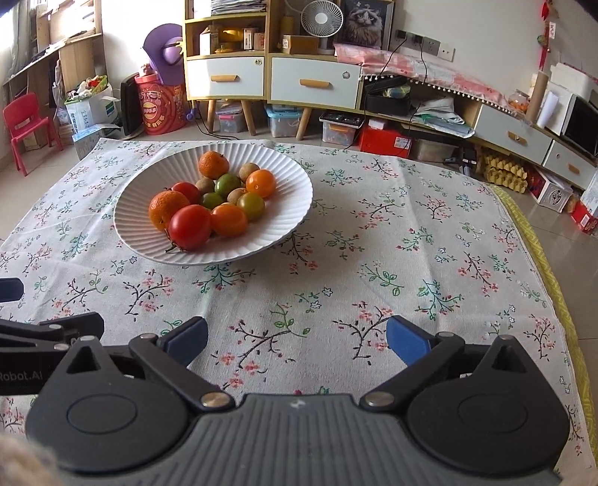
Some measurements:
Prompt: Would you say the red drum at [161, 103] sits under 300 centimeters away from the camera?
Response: Yes.

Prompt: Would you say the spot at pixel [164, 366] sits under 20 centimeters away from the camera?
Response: Yes.

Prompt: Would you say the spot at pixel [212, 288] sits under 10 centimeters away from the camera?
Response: No.

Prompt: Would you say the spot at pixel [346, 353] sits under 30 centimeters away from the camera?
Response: Yes.

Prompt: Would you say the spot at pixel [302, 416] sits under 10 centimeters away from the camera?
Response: Yes.

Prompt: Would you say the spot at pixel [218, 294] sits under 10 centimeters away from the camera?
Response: No.

